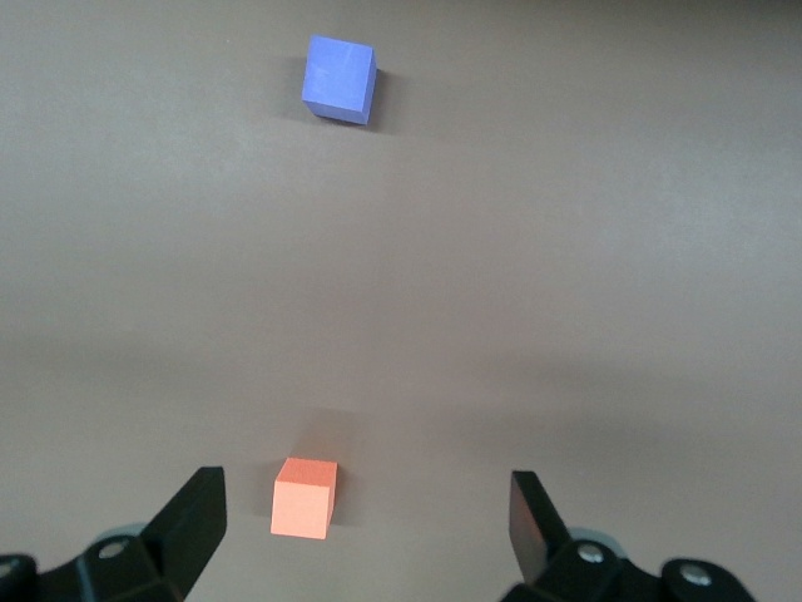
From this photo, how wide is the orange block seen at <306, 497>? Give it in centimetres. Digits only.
6.5

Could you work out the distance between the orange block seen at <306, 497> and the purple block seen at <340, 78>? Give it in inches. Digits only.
17.0

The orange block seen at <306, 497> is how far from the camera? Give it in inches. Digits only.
20.7

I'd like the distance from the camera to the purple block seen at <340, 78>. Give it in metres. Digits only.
0.459

